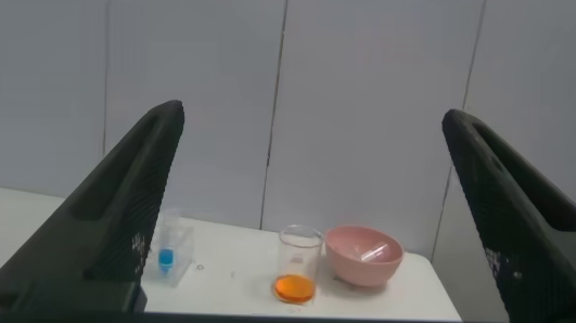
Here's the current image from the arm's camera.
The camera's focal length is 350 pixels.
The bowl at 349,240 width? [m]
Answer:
0.142 m
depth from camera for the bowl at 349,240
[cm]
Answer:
73.0 cm
